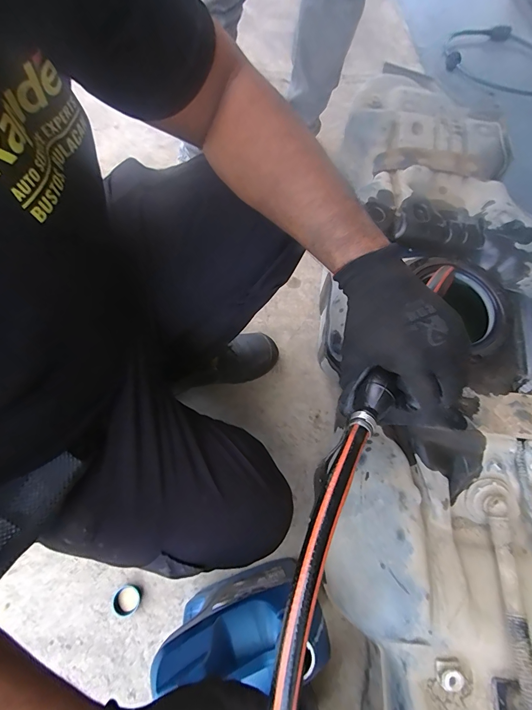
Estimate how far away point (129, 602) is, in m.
0.593
